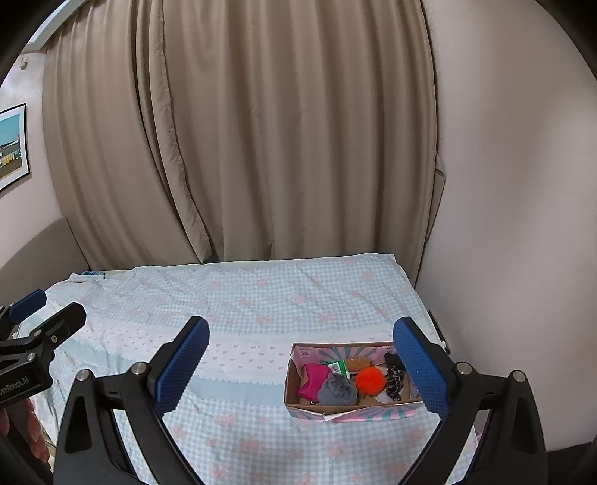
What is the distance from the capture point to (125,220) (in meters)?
0.918

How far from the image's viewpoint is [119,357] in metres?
0.533

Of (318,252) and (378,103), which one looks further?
(318,252)

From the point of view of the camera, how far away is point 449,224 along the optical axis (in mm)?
709

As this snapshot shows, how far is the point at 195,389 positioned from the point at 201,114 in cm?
95.0

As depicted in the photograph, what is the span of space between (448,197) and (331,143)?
476 millimetres

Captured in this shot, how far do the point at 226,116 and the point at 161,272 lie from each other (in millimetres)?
739

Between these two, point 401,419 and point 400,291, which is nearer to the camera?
point 401,419

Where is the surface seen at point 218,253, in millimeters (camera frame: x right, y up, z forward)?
(-389, 0, 1055)

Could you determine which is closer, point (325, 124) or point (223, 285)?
point (325, 124)

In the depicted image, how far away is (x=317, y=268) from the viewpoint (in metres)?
0.839

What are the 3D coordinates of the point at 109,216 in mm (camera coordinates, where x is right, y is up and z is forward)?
(-989, 193, 876)

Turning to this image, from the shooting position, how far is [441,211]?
29.79 inches

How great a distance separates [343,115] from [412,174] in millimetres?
357

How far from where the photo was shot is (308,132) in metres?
0.741

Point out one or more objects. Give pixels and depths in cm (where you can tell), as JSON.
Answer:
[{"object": "grey fluffy ball", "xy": [337, 389], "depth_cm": 40.1}, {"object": "green packet", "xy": [337, 367], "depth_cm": 50.0}, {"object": "orange pompom", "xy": [369, 380], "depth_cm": 44.0}, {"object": "small open cardboard box", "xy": [298, 404]}, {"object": "pale blue checked bedspread", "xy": [261, 298], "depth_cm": 76.6}]

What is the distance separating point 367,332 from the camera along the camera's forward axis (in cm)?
62.4

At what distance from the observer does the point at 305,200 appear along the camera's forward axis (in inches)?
35.79
